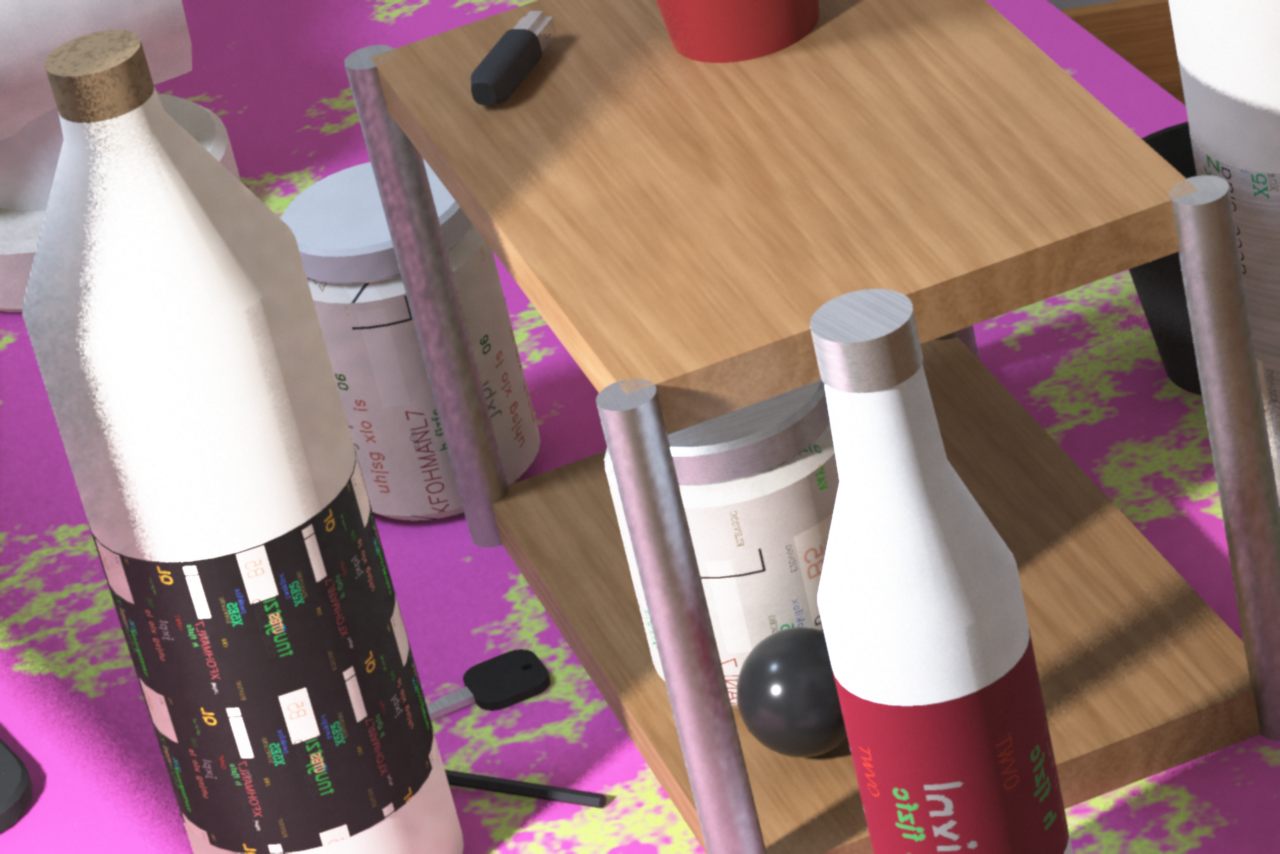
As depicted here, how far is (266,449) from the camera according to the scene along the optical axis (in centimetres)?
138.3

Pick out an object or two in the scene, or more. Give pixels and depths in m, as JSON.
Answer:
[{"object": "plug", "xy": [512, 59], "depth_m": 1.520}, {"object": "ball", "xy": [791, 694], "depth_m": 1.450}]

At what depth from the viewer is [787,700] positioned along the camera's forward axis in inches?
57.12

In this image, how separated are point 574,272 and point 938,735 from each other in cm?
19.6

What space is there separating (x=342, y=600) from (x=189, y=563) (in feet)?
0.176

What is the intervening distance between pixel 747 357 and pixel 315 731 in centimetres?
20.1

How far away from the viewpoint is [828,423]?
1474 mm

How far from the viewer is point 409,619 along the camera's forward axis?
5.364ft

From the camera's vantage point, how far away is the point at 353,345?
64.96 inches

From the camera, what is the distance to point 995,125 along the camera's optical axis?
143.2 centimetres

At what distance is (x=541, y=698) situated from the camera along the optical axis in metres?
1.573

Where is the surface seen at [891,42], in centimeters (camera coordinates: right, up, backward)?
(8.4, 12.9, -149.8)

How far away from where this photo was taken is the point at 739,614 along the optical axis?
148.1cm

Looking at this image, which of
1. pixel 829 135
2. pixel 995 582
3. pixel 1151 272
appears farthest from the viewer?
pixel 1151 272

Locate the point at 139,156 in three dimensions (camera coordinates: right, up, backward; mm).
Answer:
(-151, 82, -1354)

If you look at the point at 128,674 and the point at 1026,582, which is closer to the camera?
the point at 1026,582

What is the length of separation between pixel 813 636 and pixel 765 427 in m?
0.070

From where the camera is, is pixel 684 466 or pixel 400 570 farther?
pixel 400 570
